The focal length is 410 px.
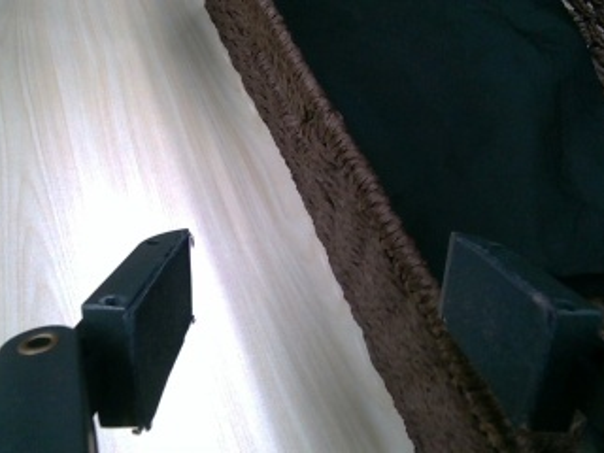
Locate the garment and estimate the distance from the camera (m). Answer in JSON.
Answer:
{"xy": [465, 114], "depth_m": 0.229}

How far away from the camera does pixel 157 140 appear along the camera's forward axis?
0.290 m

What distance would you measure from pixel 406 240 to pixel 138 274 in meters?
0.086

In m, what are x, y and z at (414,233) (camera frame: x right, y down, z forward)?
(0.058, 0.003, 0.217)

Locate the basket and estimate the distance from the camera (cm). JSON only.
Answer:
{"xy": [340, 189], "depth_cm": 17.0}

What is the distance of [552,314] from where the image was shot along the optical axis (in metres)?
0.068

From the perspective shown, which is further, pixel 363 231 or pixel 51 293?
pixel 51 293

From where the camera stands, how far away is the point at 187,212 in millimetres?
268

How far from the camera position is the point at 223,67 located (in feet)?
1.045

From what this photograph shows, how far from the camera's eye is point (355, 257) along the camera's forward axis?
19.0 cm

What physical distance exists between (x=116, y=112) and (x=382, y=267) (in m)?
0.244

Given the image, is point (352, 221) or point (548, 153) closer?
point (352, 221)

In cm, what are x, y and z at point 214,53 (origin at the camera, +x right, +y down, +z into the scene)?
(-7.1, -13.9, 32.4)

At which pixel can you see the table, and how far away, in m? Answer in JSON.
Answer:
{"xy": [55, 142], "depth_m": 0.287}

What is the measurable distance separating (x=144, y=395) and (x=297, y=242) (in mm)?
192

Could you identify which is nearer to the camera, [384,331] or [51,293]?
[384,331]

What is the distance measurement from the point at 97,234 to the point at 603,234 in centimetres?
29.4

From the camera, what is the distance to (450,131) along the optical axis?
0.229m

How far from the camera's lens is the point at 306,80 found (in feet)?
0.524

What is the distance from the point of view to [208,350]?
0.233 meters
